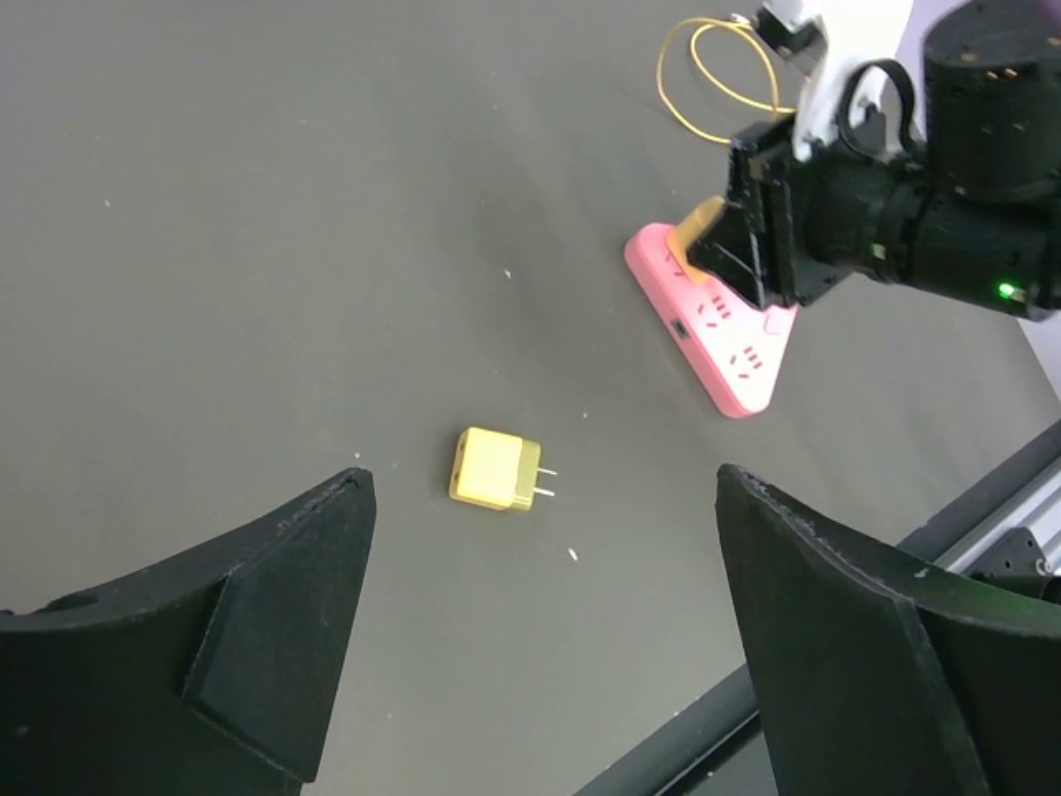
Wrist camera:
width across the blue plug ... blue plug not found
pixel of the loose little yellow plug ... x=494, y=470
